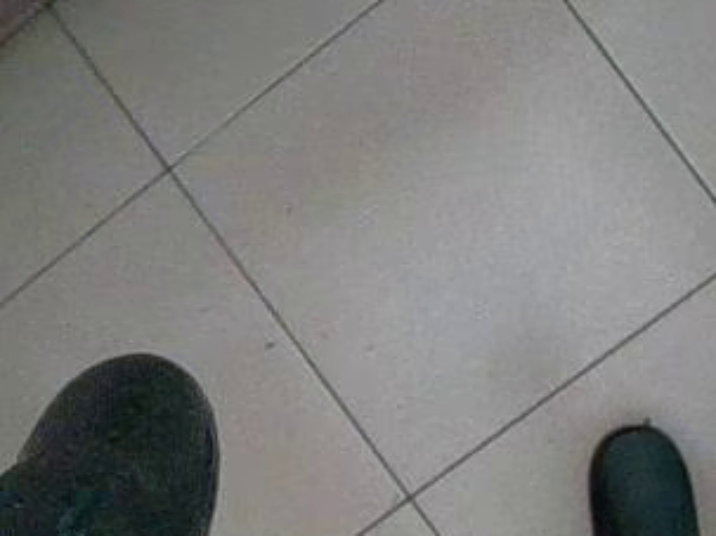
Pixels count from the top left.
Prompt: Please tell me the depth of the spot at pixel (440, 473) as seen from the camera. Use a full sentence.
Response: In camera coordinates, the spot at pixel (440, 473) has a depth of 0.665 m.

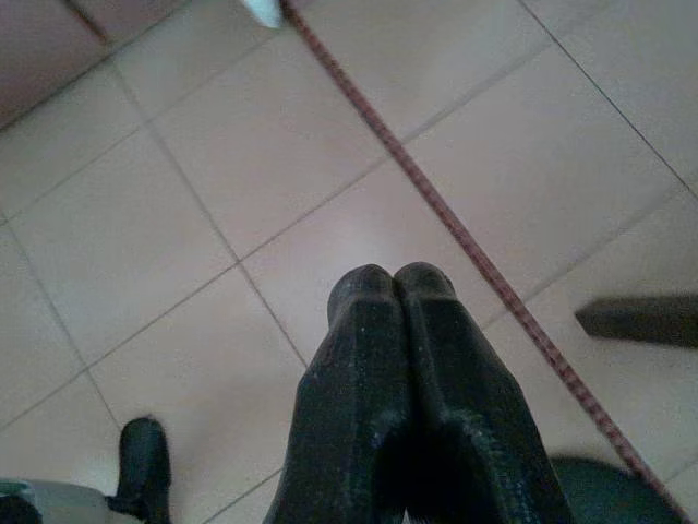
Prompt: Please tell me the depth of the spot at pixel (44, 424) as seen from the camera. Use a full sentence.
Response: In camera coordinates, the spot at pixel (44, 424) has a depth of 0.688 m.

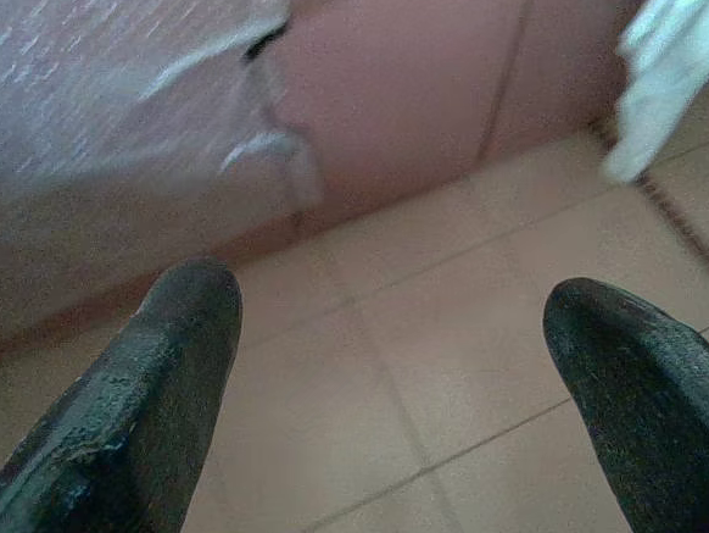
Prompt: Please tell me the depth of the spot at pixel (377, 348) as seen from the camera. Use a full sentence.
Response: In camera coordinates, the spot at pixel (377, 348) has a depth of 0.808 m.

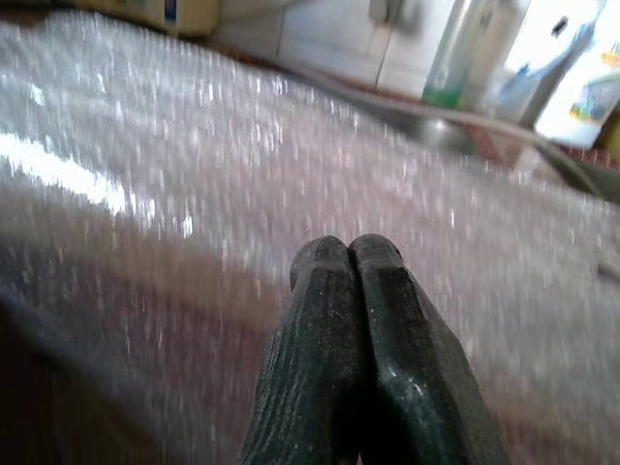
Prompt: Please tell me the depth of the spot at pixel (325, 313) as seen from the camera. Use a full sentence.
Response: In camera coordinates, the spot at pixel (325, 313) has a depth of 0.063 m.

